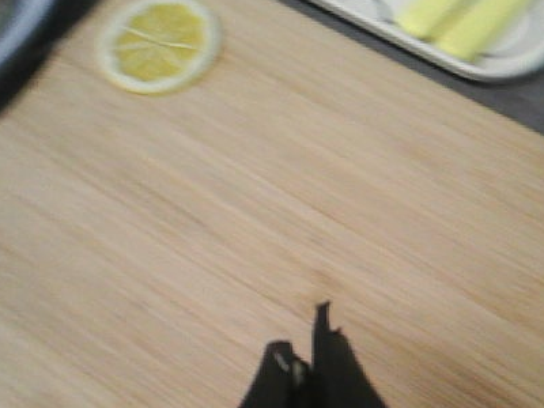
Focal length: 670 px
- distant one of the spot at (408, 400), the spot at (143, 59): the spot at (143, 59)
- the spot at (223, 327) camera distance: 28.2 centimeters
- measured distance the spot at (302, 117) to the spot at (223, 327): 10.6 centimeters
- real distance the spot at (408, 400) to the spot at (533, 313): 6.4 centimeters
